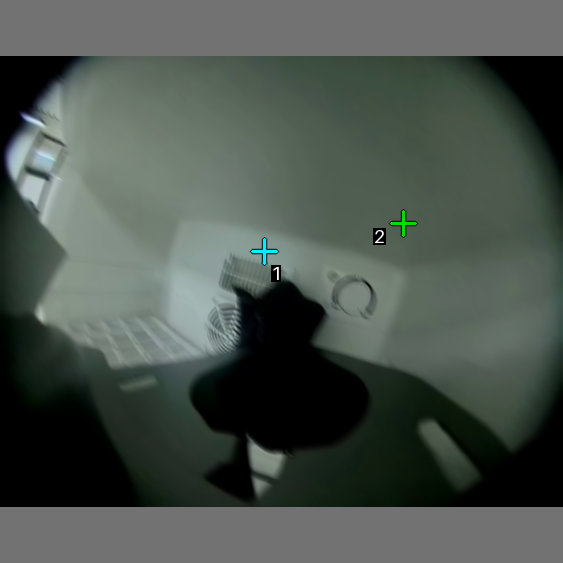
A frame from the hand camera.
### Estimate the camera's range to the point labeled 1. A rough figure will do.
Estimated at 16 centimeters.

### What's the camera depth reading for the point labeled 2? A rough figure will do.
It's roughly 6 centimeters from the lens.

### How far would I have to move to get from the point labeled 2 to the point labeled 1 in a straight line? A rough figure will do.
Best guess: 14 centimeters.

